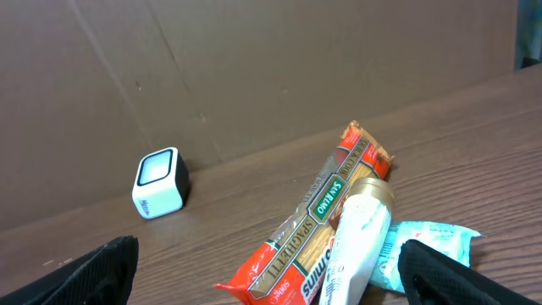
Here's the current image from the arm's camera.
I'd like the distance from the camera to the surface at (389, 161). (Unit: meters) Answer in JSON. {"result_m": 0.410}
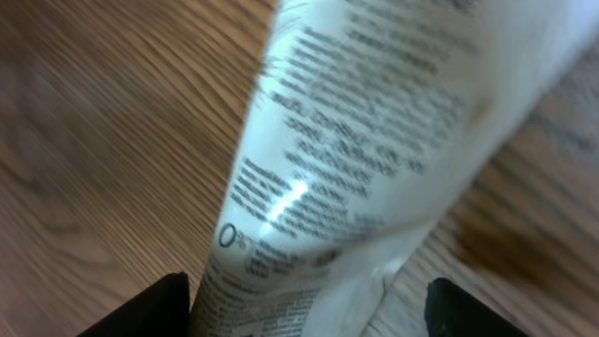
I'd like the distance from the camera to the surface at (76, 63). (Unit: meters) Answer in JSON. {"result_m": 0.167}
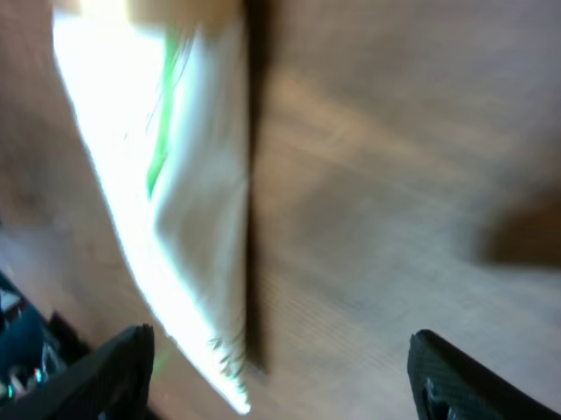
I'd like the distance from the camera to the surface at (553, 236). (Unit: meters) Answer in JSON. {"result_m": 0.088}
